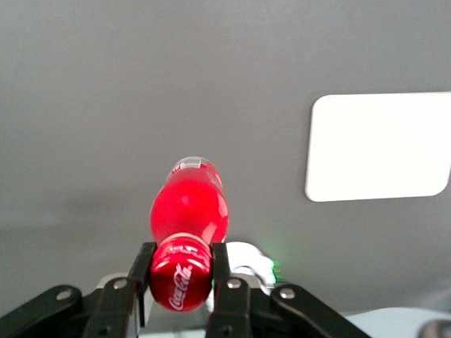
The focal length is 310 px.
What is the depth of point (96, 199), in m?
0.720
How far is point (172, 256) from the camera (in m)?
0.129
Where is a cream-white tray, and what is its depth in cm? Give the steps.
Pixel: (377, 148)
Edge pixels: (376, 94), (379, 199)
Span in pixels = sqrt((379 - 376)**2 + (199 - 94)**2) = 105 px
Actual span ~ 27.1 cm
Depth = focal length * actual span / span in pixels = 310 * 27.1 / 105 = 80.0 cm
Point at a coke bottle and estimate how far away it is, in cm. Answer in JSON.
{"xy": [190, 206], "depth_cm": 17.8}
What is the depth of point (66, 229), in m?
0.734
